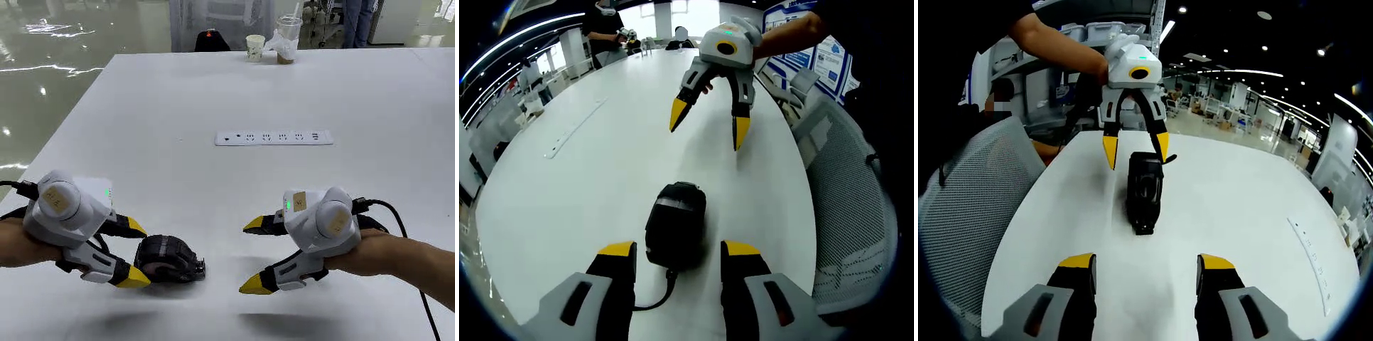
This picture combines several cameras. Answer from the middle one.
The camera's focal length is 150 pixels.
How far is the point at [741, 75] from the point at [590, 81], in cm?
92.0 centimetres
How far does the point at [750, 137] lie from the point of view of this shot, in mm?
296 millimetres
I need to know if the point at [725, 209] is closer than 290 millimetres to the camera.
yes
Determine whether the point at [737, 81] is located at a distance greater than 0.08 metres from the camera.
yes
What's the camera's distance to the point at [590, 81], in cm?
67.0 centimetres
